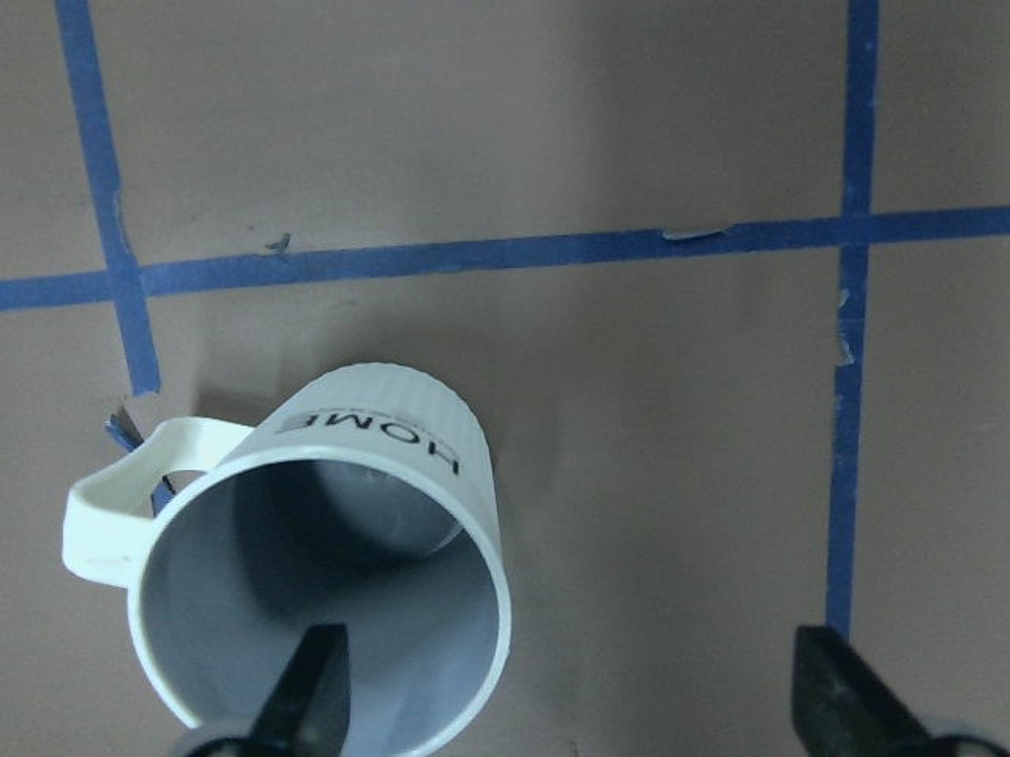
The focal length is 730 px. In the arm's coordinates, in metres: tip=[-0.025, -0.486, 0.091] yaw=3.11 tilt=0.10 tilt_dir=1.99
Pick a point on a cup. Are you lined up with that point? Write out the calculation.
Cup: at (344, 511)
Spot straight below the gripper: (533, 486)
Offset right in the image ≈ -0.067 m
Offset up in the image ≈ -0.007 m
Image right, in the arm's axes = (cos(yaw), sin(yaw)) = (cos(3.11), sin(3.11)) = (-1.000, 0.032)
Image up, in the arm's axes = (-sin(yaw), cos(yaw)) = (-0.032, -1.000)
Move = offset right × image right + offset up × image up = -0.067 × (-1.000, 0.032) + (-0.007) × (-0.032, -1.000) = (0.067, 0.005) m
Goal = tip + move = (-0.025, -0.486) + (0.067, 0.005) = (0.042, -0.481) m
Length of the move = √(0.067² + 0.005²) = 0.067 m
Lined up (within 0.02 m)? 0.067 ≥ 0.02, so no
